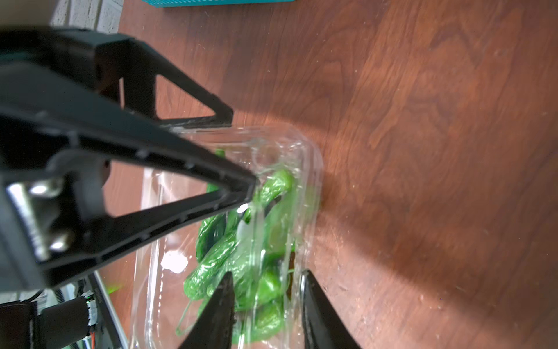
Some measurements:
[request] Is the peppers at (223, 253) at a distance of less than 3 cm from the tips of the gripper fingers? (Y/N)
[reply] N.
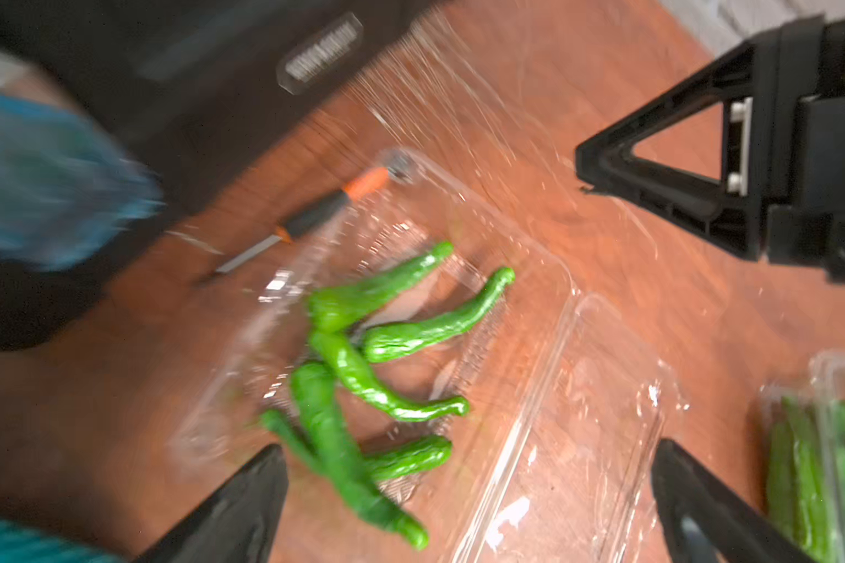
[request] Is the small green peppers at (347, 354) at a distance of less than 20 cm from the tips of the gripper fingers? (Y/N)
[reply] Y.
